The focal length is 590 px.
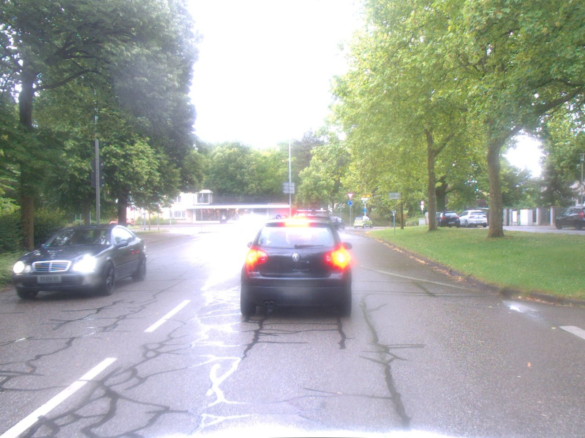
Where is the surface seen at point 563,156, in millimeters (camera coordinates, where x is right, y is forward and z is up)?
(22696, 48634, 5008)

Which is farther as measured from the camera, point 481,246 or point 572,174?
point 572,174

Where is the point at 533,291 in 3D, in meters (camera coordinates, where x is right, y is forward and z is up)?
(4.85, 11.69, -1.40)

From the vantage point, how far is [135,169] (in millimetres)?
39504

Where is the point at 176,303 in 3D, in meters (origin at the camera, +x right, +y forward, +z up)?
(-2.05, 10.54, -1.42)

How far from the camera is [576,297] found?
1083 cm

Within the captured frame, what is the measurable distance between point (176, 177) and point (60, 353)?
137 feet

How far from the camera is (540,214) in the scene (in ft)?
179

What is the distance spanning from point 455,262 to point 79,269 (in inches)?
433

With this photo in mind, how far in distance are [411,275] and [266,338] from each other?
30.1 feet

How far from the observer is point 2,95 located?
73.6 feet

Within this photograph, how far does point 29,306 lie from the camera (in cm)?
1080

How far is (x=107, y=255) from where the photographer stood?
1229 cm

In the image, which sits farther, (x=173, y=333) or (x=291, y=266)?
(x=291, y=266)

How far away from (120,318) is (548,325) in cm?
632

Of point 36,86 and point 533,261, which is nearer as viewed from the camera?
point 533,261

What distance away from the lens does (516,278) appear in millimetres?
12974

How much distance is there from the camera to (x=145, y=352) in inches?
264

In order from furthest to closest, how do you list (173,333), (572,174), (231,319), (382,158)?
(572,174) → (382,158) → (231,319) → (173,333)

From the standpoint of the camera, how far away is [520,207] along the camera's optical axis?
58.5 metres

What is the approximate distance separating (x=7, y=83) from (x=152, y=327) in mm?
18296

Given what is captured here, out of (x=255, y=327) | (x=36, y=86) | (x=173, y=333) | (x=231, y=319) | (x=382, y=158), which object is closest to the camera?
(x=173, y=333)

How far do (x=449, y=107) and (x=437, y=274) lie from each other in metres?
14.4
